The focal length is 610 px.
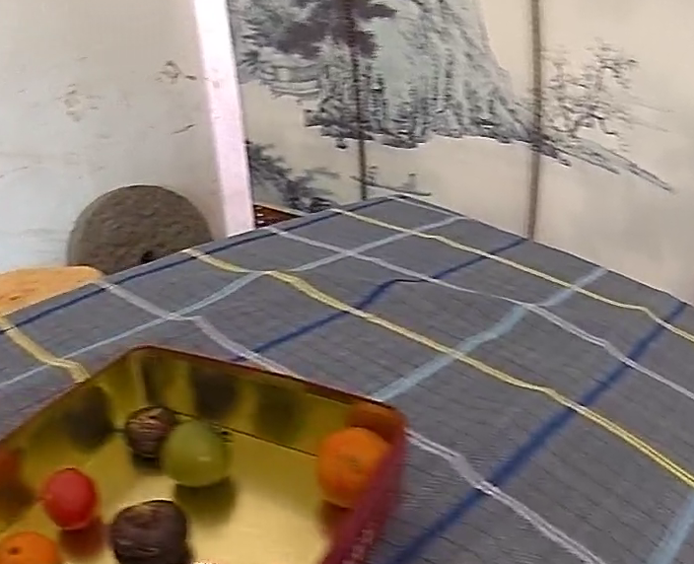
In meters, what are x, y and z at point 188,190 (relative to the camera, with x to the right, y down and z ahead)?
(-0.492, -0.305, 1.916)

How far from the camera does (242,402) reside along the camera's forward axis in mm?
339

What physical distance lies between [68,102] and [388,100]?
879 millimetres

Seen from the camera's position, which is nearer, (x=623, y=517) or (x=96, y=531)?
(x=96, y=531)

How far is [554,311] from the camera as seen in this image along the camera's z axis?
533 millimetres

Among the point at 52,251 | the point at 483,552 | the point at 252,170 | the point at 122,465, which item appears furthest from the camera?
the point at 252,170

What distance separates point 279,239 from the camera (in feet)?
2.252

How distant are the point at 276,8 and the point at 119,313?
1.345 m

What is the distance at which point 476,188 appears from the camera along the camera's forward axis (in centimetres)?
136.4

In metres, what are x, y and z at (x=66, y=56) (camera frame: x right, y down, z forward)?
(-0.728, -0.689, 1.531)

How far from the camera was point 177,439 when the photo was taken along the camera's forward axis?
29.7cm

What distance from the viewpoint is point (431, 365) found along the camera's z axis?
43.4 centimetres

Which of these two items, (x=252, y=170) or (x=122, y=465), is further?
(x=252, y=170)

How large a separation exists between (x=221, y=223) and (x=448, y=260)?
150.5 cm

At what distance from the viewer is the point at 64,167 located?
5.289 feet

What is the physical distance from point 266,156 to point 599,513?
5.477 feet

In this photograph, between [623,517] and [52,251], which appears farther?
[52,251]

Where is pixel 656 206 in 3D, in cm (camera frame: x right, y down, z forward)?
(53.0, -16.0, 94.1)

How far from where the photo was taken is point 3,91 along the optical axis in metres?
1.431

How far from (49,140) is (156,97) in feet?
1.181

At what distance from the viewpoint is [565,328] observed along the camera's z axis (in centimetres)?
49.9

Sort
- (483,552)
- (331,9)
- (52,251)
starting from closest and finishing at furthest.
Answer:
(483,552) < (331,9) < (52,251)

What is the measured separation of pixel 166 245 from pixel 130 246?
0.116 metres
